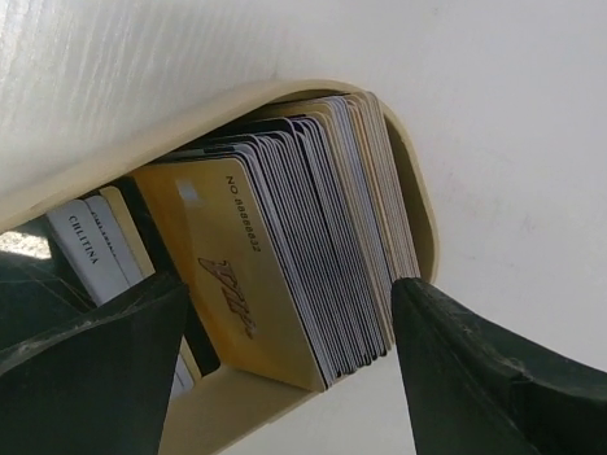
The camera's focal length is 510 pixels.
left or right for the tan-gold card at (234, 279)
Left, that's it.

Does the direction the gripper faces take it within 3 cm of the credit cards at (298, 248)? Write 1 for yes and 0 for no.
1

